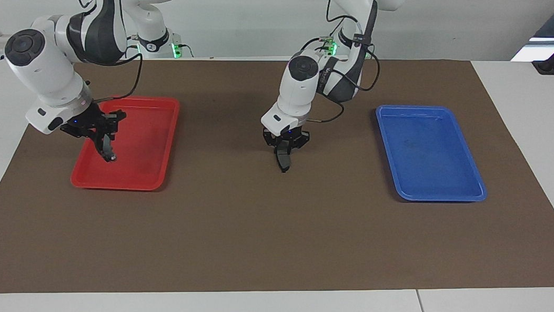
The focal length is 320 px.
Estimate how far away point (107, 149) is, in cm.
82.4
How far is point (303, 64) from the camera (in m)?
0.74
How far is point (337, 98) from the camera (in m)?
0.80
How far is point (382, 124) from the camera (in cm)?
105.0
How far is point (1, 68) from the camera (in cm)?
119.6
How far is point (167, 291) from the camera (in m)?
0.78
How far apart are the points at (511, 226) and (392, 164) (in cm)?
34.7
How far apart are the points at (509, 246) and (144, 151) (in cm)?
105.7
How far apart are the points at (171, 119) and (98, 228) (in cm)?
38.0
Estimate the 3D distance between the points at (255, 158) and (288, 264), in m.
0.32
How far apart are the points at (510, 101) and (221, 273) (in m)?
1.15
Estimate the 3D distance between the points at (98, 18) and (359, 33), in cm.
57.5
